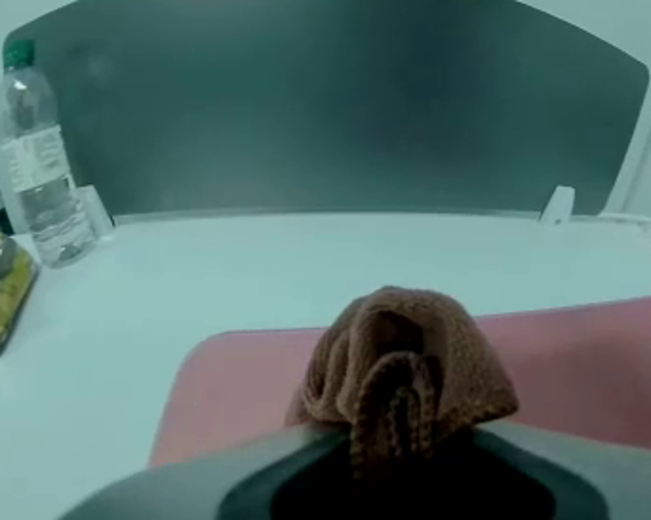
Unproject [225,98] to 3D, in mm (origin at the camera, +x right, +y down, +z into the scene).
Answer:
(-100, -151, 261)

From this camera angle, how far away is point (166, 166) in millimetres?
296

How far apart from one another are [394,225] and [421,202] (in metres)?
0.047

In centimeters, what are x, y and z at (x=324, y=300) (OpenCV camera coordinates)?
(-0.1, 2.9, 21.2)

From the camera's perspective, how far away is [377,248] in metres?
0.269

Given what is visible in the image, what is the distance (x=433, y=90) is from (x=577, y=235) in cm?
27.2

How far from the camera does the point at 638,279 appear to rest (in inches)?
8.02

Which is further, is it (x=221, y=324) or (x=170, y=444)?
(x=221, y=324)

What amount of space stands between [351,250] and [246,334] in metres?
0.124

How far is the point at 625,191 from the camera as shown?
52.5cm

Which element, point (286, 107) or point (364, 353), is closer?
point (364, 353)

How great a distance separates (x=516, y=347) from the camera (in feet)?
0.512

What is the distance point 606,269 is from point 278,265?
0.350m

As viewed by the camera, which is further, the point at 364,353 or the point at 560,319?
the point at 560,319

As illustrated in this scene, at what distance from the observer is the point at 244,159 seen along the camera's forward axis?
0.294m

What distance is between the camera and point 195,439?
0.129 metres

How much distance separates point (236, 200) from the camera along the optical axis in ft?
1.051
